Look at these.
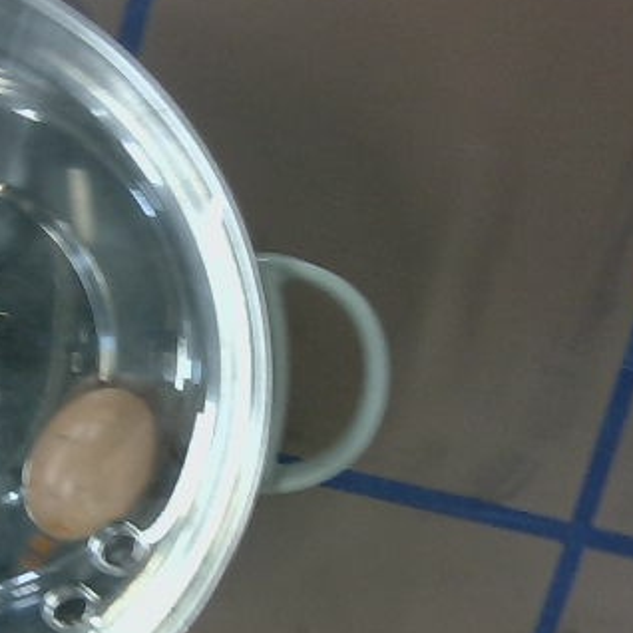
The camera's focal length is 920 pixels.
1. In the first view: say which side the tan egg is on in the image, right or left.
left
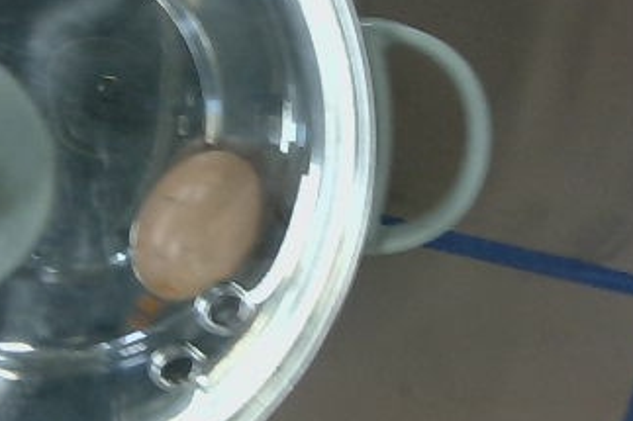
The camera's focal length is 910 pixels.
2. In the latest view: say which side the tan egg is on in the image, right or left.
left
